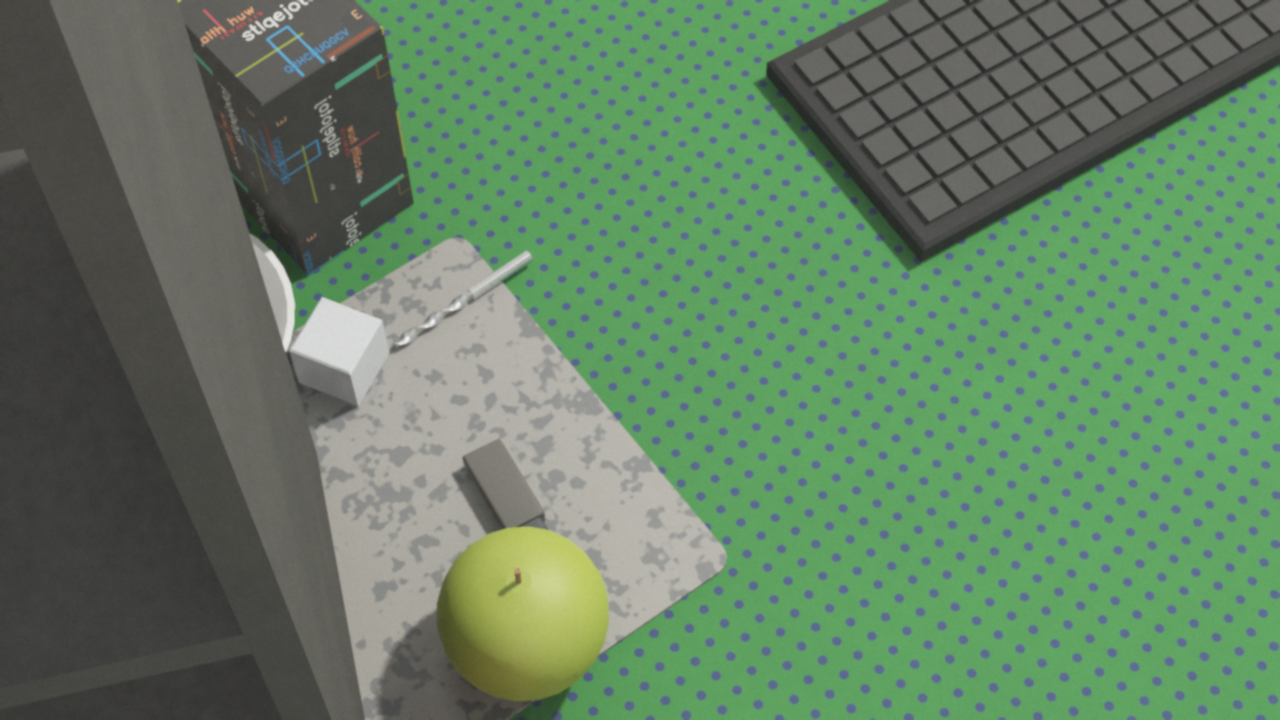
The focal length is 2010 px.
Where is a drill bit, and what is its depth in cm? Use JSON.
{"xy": [467, 296], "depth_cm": 92.5}
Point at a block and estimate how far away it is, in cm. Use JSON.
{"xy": [339, 351], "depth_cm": 88.1}
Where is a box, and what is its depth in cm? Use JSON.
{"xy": [304, 118], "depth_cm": 85.2}
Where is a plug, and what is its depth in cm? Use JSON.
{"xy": [504, 487], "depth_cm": 87.0}
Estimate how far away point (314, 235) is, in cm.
91.8
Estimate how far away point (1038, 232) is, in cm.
95.0
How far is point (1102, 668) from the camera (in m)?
0.841
